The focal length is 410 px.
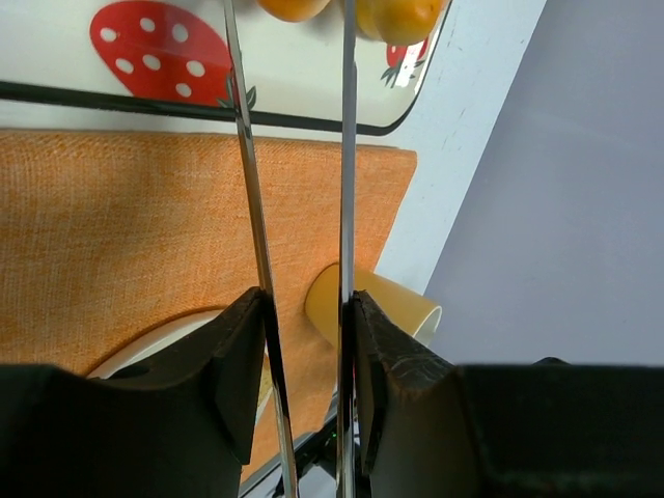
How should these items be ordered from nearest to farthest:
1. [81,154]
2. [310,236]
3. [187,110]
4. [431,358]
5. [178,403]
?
[178,403] < [431,358] < [81,154] < [187,110] < [310,236]

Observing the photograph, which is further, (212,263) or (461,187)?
(461,187)

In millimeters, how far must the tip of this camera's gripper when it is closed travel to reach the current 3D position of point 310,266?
194

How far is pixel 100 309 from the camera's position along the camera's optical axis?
0.637 ft

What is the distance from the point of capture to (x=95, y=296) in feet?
0.618

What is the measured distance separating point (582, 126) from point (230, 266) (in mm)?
606

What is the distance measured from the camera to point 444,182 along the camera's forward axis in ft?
1.799

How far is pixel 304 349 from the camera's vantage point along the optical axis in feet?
1.358

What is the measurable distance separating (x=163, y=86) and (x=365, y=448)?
0.160 meters

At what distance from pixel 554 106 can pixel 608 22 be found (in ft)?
0.398

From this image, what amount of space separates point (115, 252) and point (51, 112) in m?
0.065

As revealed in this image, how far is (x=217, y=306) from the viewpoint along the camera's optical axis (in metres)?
0.268

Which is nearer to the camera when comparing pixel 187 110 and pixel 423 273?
pixel 187 110

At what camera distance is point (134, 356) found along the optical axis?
0.705ft

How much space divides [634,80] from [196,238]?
0.656 metres

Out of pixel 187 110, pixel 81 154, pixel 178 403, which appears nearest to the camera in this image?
pixel 178 403

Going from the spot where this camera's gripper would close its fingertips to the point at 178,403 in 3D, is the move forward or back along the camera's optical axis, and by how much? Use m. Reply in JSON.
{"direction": "back", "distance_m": 0.087}

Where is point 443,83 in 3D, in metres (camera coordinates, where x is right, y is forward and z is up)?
(0.119, 0.402, 0.168)

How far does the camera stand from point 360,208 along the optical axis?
34.9 cm

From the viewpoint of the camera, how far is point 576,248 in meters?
0.650

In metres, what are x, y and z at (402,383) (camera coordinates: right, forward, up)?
(0.013, 0.065, -0.021)

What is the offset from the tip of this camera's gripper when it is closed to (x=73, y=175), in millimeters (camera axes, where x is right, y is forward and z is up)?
(-89, 3, 46)

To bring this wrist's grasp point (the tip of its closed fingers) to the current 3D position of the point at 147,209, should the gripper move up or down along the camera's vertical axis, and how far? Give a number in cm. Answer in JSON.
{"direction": "up", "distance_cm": 3.7}

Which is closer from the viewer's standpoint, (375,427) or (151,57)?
(375,427)

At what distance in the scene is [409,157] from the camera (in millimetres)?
365

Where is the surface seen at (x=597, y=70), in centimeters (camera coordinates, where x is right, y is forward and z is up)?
(39.8, 58.7, 26.7)

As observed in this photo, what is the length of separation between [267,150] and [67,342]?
0.140 meters
